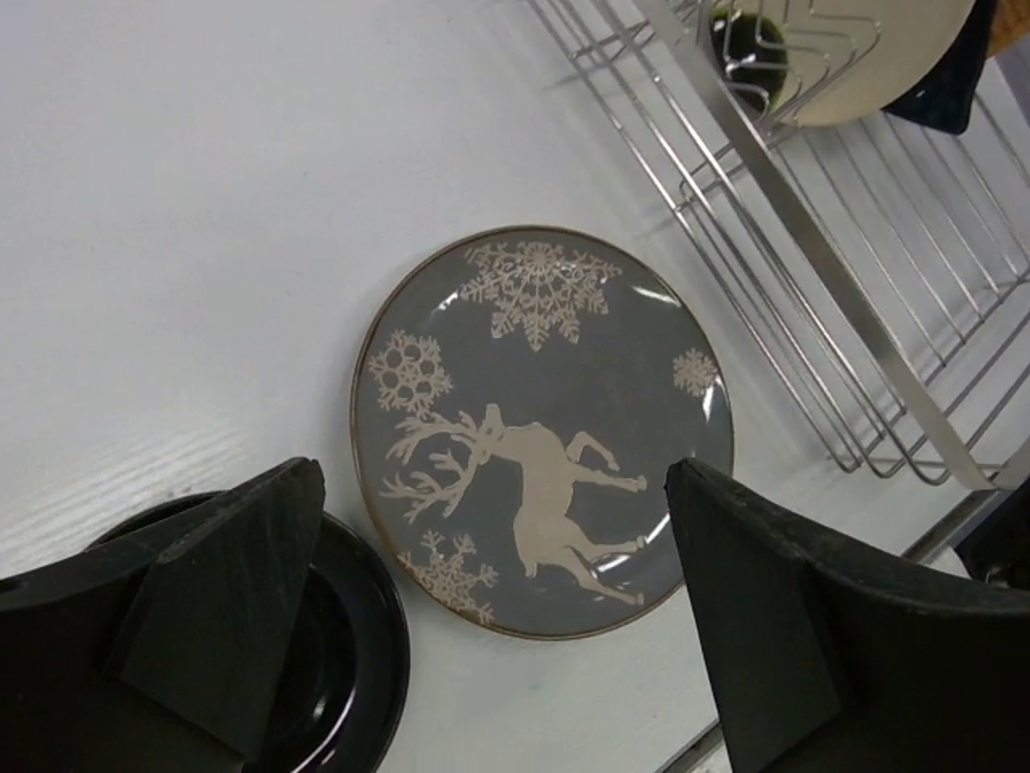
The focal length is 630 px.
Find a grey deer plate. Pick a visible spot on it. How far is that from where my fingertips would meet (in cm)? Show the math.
Where the fingertips would meet: at (494, 464), depth ≈ 14.9 cm
Grey deer plate: at (535, 382), depth ≈ 33.6 cm
Ahead = object depth - fingertip depth = 33.6 - 14.9 = 18.7 cm
Right of the fingertips ≈ 1.4 cm
Down from the fingertips ≈ -2.3 cm
Total distance = sqrt(ahead^2 + right^2 + down^2) = sqrt(18.7^2 + 1.4^2 + (-2.3)^2) = 18.9 cm
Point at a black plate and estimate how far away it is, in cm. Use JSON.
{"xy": [341, 693], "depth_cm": 27.3}
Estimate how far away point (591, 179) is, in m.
0.381
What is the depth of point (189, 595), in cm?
9.0
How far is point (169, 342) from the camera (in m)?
0.281
